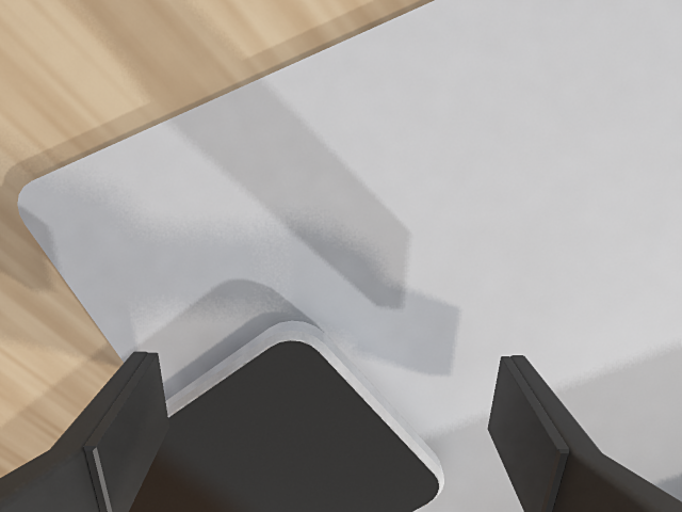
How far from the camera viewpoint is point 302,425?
0.398ft

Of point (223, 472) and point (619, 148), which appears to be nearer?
point (619, 148)

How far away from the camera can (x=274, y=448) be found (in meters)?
0.125

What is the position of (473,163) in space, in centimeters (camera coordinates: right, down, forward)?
(3.1, -2.2, 10.3)

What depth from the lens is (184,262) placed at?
0.111 m

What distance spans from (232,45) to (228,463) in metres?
0.111

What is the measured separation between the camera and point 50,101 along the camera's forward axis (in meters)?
0.098

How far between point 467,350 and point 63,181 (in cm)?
11.2

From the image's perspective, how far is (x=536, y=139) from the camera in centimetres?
10.1

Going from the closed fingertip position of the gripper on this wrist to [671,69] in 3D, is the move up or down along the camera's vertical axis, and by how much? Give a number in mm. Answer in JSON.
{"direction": "up", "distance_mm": 75}

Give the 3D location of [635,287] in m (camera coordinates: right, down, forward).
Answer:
(0.079, 0.008, 0.116)

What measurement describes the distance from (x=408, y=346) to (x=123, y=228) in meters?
0.081

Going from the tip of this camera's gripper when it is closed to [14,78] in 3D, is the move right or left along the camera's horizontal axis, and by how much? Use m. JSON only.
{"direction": "left", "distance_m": 0.070}

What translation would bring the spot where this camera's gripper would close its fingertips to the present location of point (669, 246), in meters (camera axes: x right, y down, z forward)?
(0.087, -0.036, 0.004)

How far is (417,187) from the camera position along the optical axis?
10.5cm

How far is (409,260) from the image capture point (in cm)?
11.2

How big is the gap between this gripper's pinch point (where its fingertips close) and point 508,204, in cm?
6.4

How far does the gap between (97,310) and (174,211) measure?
0.037 metres

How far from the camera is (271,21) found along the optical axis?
9.3cm

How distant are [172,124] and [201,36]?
20mm

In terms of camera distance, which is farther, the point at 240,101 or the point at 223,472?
the point at 223,472

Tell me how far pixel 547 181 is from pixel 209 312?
92 millimetres

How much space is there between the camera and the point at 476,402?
5.12 inches

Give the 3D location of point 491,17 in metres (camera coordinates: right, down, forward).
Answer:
(0.032, -0.050, 0.092)
